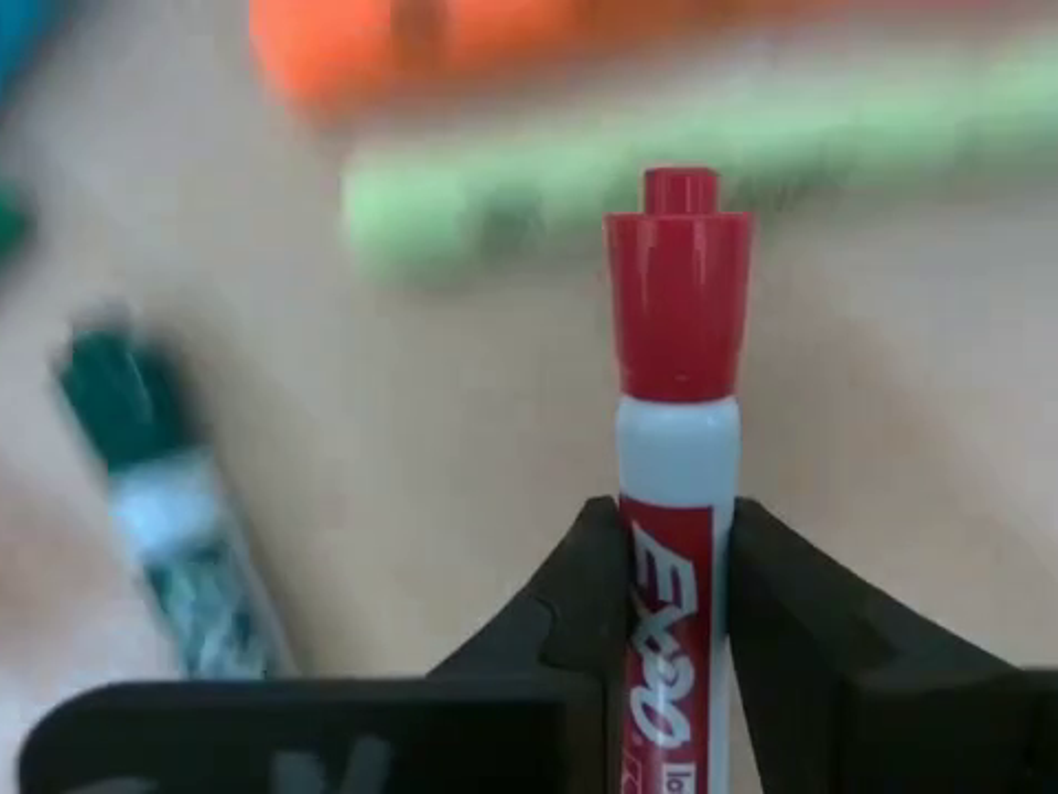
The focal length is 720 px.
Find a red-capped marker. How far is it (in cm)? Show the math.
Location: (677, 243)
Edge pixels: (620, 480), (735, 480)
Apparent span = 735 - 620 = 115 px
Actual span: about 1.4 cm
Distance from the camera = focal length * actual span / apparent span = 720 * 1.4 / 115 = 8.8 cm
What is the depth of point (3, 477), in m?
0.141
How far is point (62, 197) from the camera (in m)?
0.130
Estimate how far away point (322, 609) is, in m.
0.140
